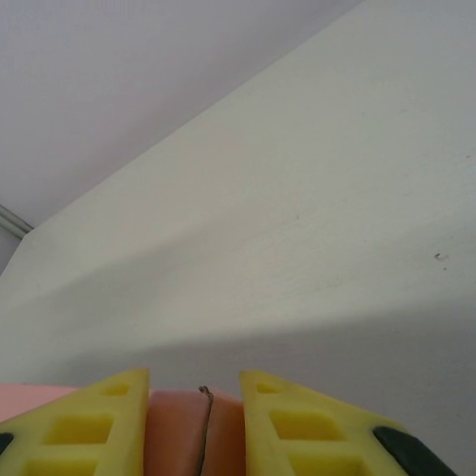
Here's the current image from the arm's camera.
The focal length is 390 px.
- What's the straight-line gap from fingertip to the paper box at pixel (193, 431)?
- 0.013 m
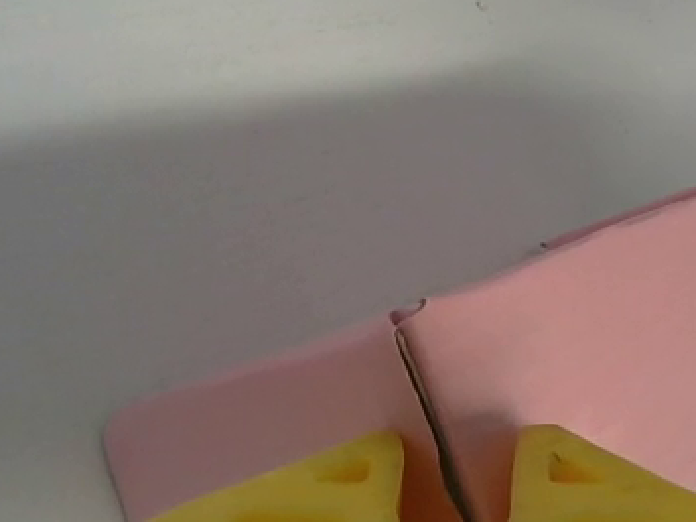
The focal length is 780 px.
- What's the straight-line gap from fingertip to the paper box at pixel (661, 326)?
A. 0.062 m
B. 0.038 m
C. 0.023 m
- B.
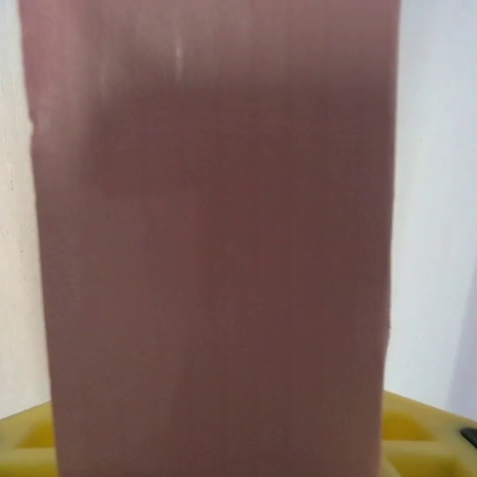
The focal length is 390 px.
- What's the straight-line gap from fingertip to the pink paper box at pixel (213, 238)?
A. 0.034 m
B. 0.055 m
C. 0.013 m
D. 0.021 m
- B.
